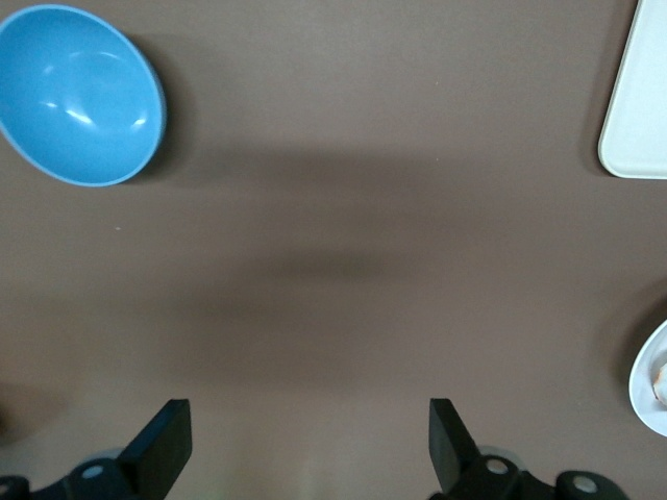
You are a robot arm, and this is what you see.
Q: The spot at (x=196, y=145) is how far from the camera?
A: ~38.3 centimeters
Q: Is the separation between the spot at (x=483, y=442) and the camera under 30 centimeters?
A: No
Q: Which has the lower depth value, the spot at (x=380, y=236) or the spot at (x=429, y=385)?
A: The spot at (x=380, y=236)
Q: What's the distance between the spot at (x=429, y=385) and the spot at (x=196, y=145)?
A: ~37.8 centimeters
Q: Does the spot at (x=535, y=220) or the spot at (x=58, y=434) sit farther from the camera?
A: The spot at (x=58, y=434)
